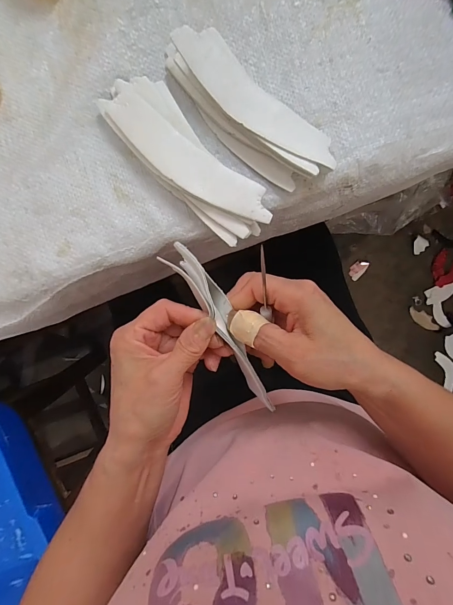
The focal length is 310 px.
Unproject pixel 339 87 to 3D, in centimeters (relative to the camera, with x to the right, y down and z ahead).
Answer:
(9.7, -18.4, 26.7)

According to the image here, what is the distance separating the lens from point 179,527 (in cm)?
22.2

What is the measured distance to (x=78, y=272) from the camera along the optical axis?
10.93 inches

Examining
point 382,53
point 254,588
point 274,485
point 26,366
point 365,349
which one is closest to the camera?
point 254,588

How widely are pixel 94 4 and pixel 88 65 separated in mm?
53

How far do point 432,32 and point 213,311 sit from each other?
300 millimetres

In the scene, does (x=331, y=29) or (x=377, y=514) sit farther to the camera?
(x=331, y=29)

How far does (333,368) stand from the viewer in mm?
198

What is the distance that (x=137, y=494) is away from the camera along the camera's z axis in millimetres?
234

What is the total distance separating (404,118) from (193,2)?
0.21 metres

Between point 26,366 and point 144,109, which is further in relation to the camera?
point 26,366

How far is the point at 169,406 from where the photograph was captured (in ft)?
0.68

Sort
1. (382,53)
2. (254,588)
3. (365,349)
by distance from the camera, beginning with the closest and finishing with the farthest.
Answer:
1. (254,588)
2. (365,349)
3. (382,53)

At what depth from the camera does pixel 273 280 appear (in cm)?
20.9

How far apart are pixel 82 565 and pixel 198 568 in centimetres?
10.1

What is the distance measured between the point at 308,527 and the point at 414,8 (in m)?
0.41

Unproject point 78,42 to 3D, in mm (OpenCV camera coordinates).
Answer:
(-127, -224, 269)

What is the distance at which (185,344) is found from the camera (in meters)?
0.21

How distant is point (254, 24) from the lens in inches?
10.52

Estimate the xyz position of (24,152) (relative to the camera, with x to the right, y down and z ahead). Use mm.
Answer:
(-176, -130, 272)

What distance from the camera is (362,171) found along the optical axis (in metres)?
0.27

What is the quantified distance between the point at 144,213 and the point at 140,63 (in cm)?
12.9

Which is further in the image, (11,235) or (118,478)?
(11,235)
